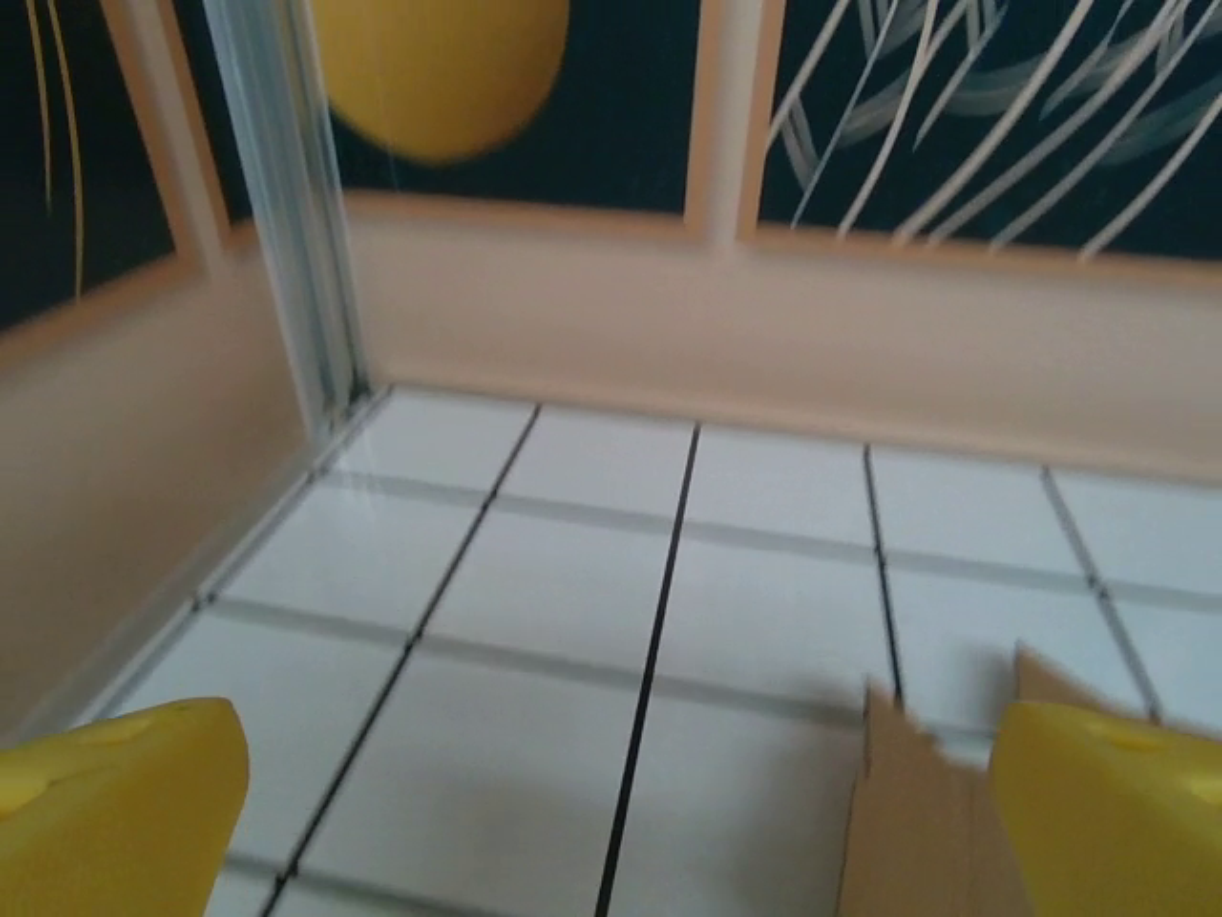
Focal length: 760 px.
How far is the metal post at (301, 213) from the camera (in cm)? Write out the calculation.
Actual size ~ 5.1 cm
Endpoints: (257, 224), (340, 205)
Apparent size = sqrt((340 - 257)**2 + (224 - 205)**2) = 85 px
Distance = focal length * actual size / apparent size = 760 * 5.1 / 85 = 45.6 cm
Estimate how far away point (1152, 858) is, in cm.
6.9
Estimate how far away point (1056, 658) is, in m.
0.32
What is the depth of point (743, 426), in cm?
49.1
